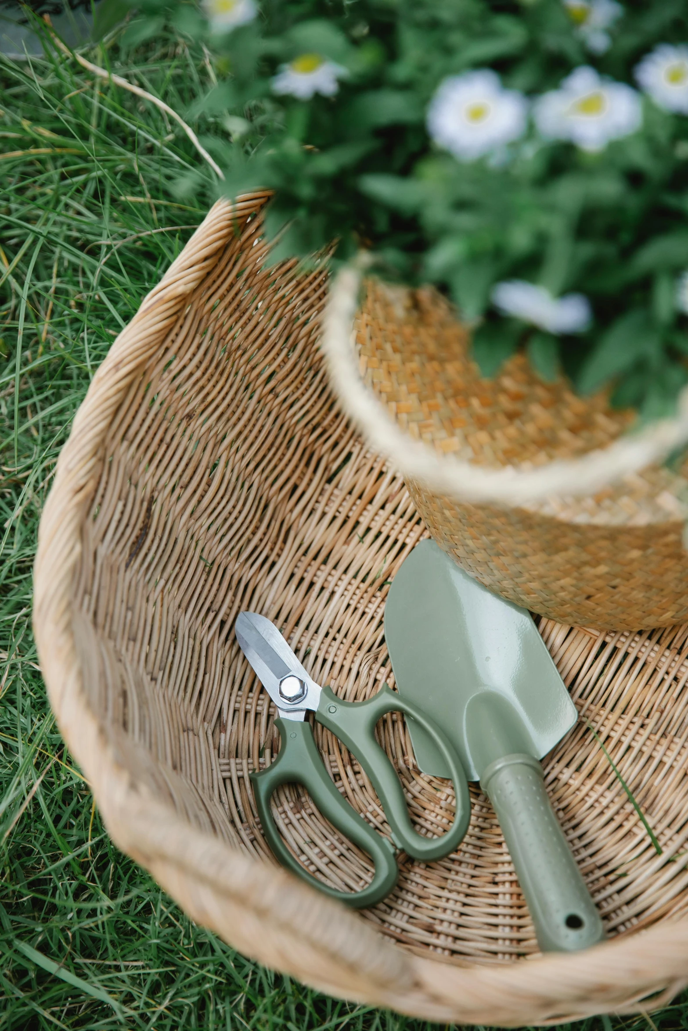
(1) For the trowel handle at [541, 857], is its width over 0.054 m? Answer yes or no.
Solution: No
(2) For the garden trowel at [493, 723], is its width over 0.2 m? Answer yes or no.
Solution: No
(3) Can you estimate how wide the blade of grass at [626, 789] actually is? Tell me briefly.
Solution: The blade of grass at [626, 789] is roughly 0.003 m across.
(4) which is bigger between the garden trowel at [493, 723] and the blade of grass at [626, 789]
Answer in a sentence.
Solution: Of the garden trowel at [493, 723] and the blade of grass at [626, 789], the bigger one in real life is the garden trowel.
